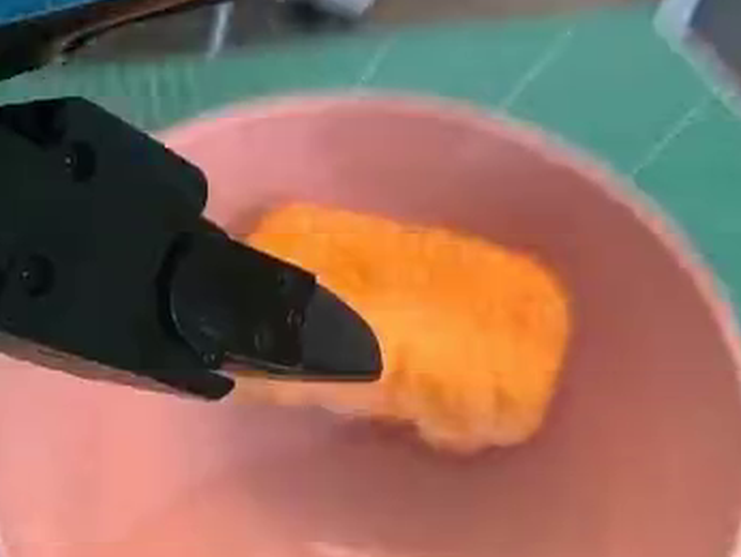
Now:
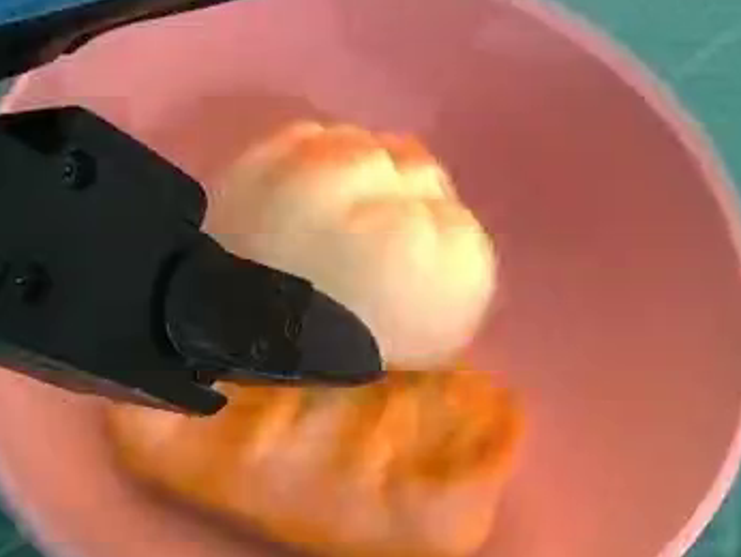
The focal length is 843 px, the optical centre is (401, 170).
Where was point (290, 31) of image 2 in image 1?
[274, 175]
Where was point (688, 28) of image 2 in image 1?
[641, 127]
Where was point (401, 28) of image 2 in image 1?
[376, 160]
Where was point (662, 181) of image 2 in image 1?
[637, 264]
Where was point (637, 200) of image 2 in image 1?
[617, 286]
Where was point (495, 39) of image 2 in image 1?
[463, 158]
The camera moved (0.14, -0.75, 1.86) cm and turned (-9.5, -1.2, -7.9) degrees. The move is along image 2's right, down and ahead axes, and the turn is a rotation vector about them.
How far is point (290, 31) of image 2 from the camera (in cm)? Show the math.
In image 1: (274, 175)
Lens distortion: small
Corrected for the turn = (274, 175) rotated by (9.5, 1.2, 7.9) degrees = (301, 18)
Shift in y = 18 - 31 = -13 px
Pixels from centre = 18 - 170 = -152 px
Depth = (focal length · move down - pixels from centre · move ahead) / shift = (843 · (-0.75) - (-152) · 1.86) / (-13) = (-632.25 - (-282.72)) / (-13) = -349.53 / (-13) = 26.9 cm
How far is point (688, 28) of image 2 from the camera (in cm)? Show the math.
In image 1: (641, 127)
Lens distortion: small
Corrected for the turn = (641, 127) rotated by (9.5, 1.2, 7.9) degrees = (679, 20)
Shift in x = 679 - 688 = -9 px, too small to triangulate
Depth ≈ 41.9 cm
